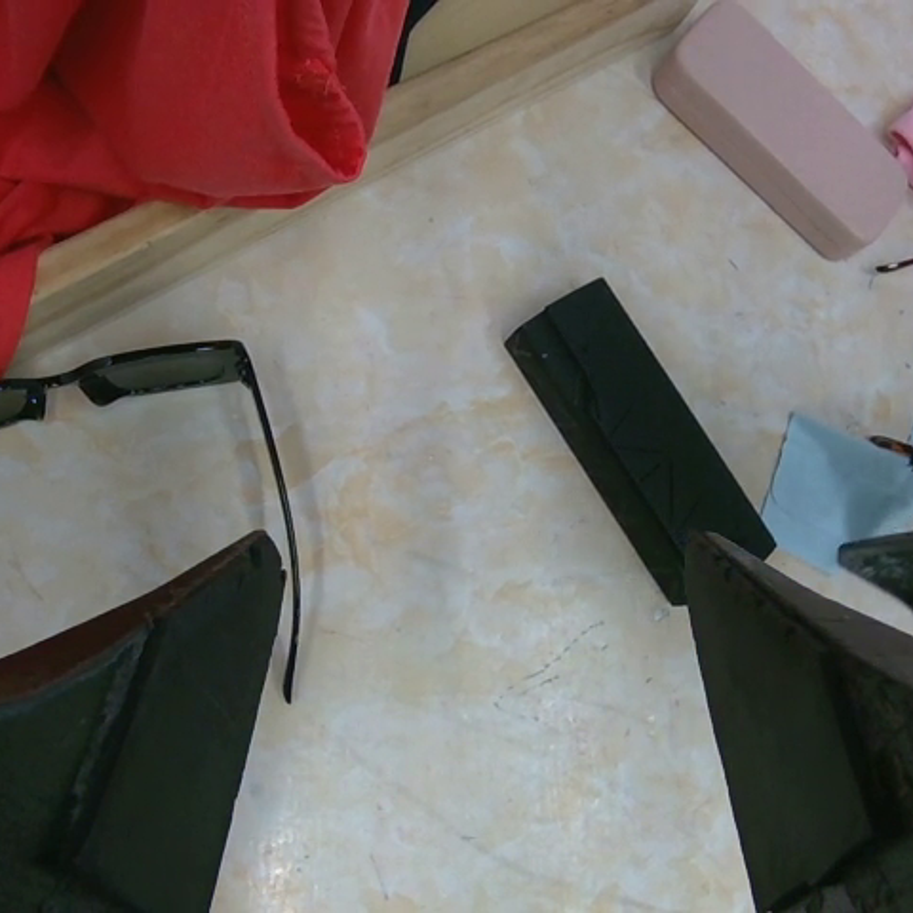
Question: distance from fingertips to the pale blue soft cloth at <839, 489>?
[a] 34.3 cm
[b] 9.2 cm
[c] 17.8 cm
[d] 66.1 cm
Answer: a

